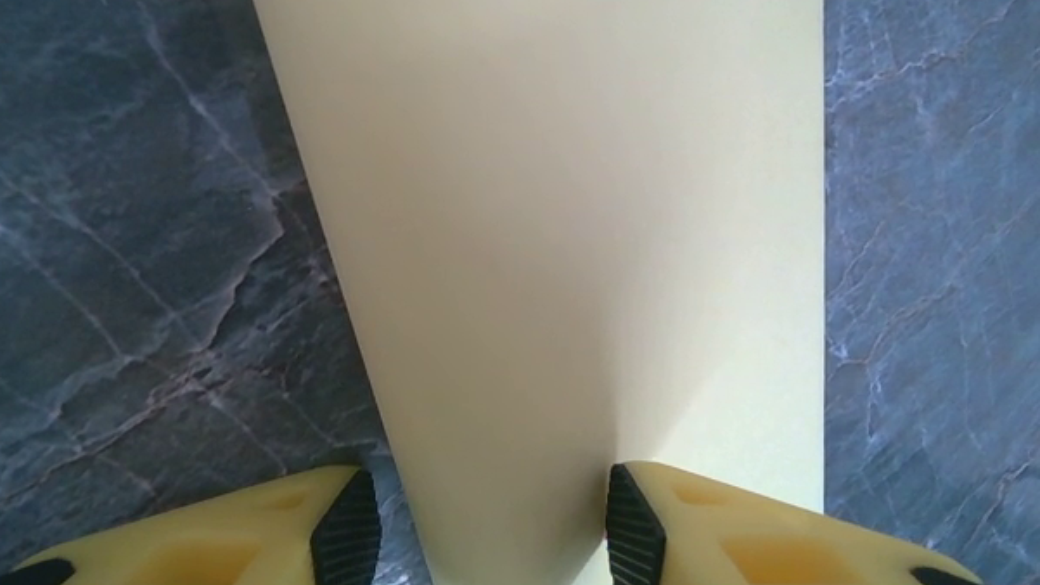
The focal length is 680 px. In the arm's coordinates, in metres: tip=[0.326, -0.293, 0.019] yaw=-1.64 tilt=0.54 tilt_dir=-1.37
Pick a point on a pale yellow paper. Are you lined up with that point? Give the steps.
Pale yellow paper: at (542, 30)
Where the gripper would land: (474, 476)
Offset right in the image ≈ 0.011 m
Offset up in the image ≈ 0.060 m
Image right, in the arm's axes = (cos(yaw), sin(yaw)) = (cos(-1.64), sin(-1.64)) = (-0.069, -0.998)
Image up, in the arm's axes = (-sin(yaw), cos(yaw)) = (0.998, -0.069)
Move = offset right × image right + offset up × image up = 0.011 × (-0.069, -0.998) + 0.060 × (0.998, -0.069) = (0.059, -0.015) m
Goal = tip + move = (0.326, -0.293) + (0.059, -0.015) = (0.385, -0.308) m
Length of the move = √(0.059² + (-0.015)²) = 0.061 m
Lined up (within 0.02 m)? 0.061 ≥ 0.02, so no
